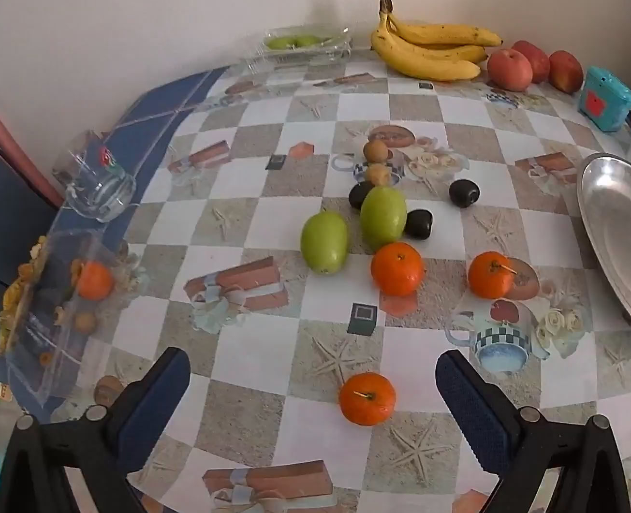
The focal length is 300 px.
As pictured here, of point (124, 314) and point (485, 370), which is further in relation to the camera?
point (124, 314)

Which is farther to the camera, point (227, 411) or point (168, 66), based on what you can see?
point (168, 66)

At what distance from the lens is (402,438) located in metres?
0.172

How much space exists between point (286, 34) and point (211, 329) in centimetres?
52.0

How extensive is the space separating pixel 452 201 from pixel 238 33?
522 millimetres

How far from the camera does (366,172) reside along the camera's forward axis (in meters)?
0.269

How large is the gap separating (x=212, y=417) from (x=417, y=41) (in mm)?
549

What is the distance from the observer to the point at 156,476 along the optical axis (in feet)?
0.572

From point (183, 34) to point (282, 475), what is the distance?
0.735m

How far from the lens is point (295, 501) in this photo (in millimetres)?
156

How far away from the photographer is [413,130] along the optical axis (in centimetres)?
31.0

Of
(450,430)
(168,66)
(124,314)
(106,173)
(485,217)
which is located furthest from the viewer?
(168,66)

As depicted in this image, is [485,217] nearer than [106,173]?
Yes

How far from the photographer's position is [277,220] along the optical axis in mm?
282

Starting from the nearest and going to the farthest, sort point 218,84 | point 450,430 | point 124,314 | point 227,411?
point 450,430 < point 227,411 < point 124,314 < point 218,84

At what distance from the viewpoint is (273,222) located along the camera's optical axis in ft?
0.924

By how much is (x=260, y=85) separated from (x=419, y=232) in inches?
14.61

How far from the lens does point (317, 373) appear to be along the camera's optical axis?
0.207m

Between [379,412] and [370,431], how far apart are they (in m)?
0.029

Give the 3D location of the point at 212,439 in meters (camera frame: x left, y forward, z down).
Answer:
(0.081, 0.191, 0.144)

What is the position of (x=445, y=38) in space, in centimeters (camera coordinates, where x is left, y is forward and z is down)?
(-20.3, 33.9, -34.0)

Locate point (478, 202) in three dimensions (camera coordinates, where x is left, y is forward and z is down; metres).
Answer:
(-0.156, 0.251, -0.052)

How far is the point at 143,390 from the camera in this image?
0.071 meters
